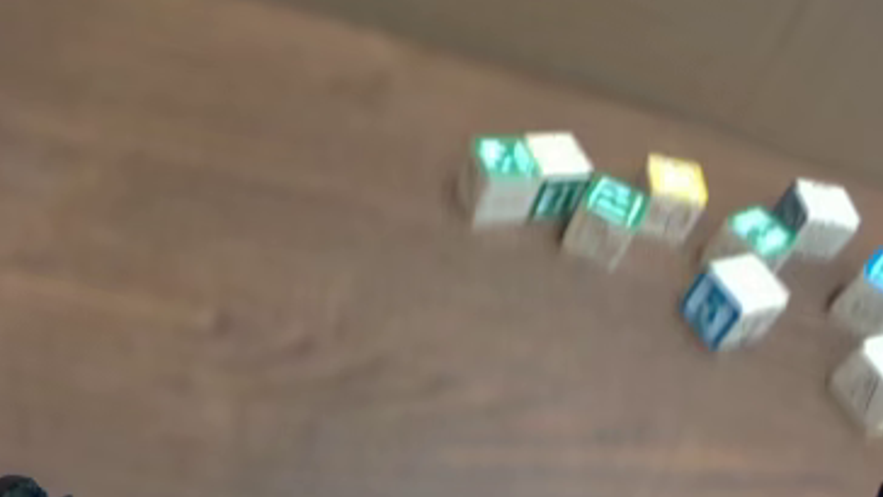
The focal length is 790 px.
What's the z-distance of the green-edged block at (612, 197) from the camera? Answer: 38.8 cm
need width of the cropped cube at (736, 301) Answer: 4.5 cm
